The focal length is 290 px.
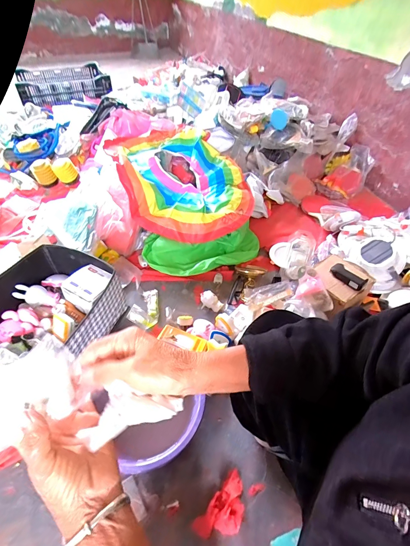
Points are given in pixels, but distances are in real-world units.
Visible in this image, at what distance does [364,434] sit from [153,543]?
1.849 feet

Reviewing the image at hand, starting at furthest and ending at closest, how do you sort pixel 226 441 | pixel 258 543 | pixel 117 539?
1. pixel 226 441
2. pixel 258 543
3. pixel 117 539

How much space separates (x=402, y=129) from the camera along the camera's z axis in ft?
4.420

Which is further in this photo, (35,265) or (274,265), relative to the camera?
(274,265)

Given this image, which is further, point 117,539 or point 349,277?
point 349,277

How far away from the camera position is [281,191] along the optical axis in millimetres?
1299

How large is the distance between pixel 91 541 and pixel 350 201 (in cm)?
150.9

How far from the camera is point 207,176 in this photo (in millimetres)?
1239

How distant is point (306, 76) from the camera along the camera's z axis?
1561mm

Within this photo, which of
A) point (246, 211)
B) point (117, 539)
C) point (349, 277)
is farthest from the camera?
point (246, 211)

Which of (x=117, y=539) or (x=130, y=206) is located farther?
(x=130, y=206)

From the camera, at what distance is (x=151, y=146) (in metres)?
1.327

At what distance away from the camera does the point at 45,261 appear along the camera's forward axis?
0.950 meters

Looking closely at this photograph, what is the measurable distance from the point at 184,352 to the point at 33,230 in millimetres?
1152

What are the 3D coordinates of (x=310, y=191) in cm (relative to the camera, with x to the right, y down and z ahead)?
(50.5, -39.0, 137.5)

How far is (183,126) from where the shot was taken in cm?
133.9

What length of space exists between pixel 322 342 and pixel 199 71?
246.3cm

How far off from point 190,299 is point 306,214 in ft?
2.312

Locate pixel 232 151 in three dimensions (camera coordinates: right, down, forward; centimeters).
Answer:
(12.8, -56.5, 134.3)

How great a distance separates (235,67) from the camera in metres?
2.131

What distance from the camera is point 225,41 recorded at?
6.716 feet

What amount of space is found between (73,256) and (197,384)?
0.782 m

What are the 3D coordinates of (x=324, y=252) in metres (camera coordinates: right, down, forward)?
(0.446, -0.078, 1.077)
